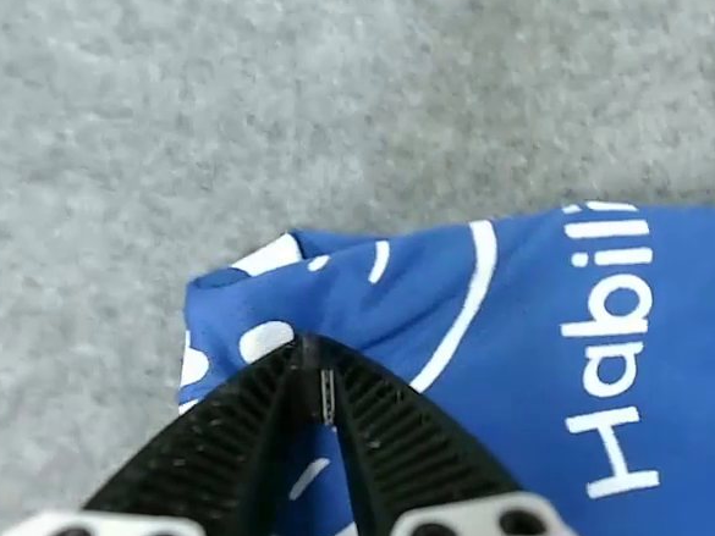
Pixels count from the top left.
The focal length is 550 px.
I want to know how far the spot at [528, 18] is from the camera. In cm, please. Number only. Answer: 15.3
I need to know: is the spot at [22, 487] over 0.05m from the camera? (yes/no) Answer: Yes
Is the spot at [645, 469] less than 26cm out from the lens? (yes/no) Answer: Yes
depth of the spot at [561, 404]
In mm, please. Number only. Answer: 127
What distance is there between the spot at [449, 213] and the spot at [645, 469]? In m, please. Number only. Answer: 0.073
